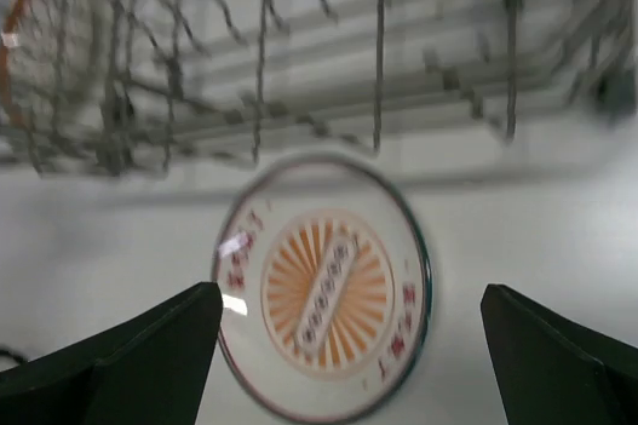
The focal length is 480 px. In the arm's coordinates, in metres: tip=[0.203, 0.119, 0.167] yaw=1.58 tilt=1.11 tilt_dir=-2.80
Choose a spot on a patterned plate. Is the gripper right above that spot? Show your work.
Patterned plate: pixel (321, 269)
Going straight down, the gripper lands at: (506, 295)
Offset right in the image ~ -0.139 m
Offset up in the image ~ 0.022 m
Image right, in the arm's axes = (cos(yaw), sin(yaw)) = (cos(1.58), sin(1.58)) = (-0.009, 1.000)
Image up, in the arm's axes = (-sin(yaw), cos(yaw)) = (-1.000, -0.009)
Move = offset right * image right + offset up * image up = -0.139 * (-0.009, 1.000) + 0.022 * (-1.000, -0.009) = (-0.021, -0.139) m
Target = tip + move = (0.203, 0.119) + (-0.021, -0.139) = (0.182, -0.020) m
Length of the move = sqrt((-0.021)**2 + (-0.139)**2) = 0.141 m
Lined up (within 0.02 m)? 0.141 >= 0.02, so no
